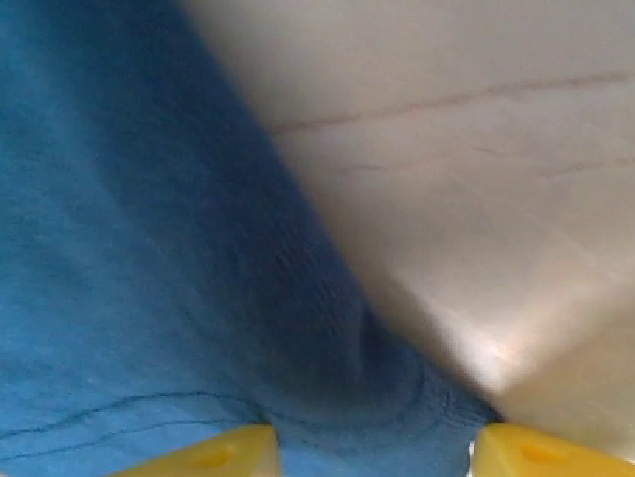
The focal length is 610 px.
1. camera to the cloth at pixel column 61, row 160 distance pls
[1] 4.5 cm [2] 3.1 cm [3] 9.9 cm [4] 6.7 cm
[4]
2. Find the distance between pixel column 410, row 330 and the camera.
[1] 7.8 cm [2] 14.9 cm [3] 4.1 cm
[1]
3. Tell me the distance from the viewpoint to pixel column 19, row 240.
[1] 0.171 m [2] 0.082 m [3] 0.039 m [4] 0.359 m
[2]
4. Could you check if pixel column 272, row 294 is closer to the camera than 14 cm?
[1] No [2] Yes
[2]
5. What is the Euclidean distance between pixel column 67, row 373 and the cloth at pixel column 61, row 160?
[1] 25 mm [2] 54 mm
[2]
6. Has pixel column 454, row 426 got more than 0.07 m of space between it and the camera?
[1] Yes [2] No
[1]
